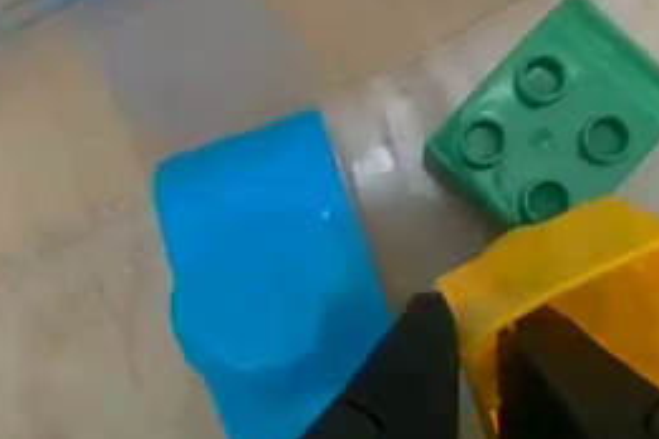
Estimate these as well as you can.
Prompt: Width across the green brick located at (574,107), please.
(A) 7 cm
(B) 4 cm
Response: (B)

